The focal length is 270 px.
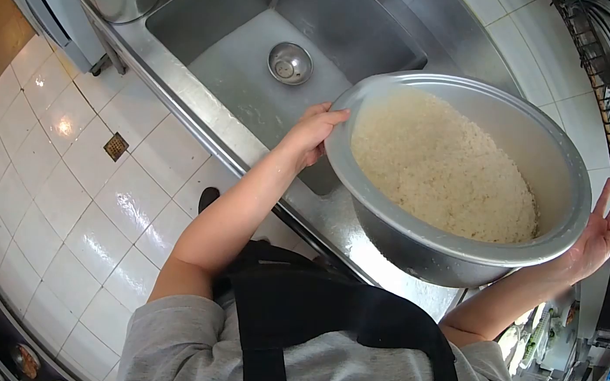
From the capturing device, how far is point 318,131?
32.5cm

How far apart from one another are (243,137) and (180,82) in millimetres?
150

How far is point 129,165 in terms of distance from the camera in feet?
3.439

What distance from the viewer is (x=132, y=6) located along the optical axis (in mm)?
334

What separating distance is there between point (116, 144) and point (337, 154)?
1169 mm

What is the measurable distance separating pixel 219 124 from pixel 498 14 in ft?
2.417

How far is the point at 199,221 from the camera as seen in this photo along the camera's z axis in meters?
0.301

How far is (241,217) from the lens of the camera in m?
0.309

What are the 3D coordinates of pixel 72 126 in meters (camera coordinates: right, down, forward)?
(-1.134, -0.287, 0.910)

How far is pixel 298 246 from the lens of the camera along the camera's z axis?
51.78 inches

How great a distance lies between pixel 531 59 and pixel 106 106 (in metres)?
1.661

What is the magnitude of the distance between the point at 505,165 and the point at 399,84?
266mm

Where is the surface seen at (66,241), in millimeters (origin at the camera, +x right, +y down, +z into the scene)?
(-1154, 274, 897)

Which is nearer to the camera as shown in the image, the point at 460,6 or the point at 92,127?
the point at 460,6

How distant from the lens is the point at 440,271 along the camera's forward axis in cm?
28.4

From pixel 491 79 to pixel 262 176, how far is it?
717 millimetres

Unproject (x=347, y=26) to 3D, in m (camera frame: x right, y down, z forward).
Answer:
(0.130, -0.499, 0.702)

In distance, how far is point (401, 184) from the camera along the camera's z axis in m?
0.410

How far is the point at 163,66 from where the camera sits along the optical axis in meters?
0.387
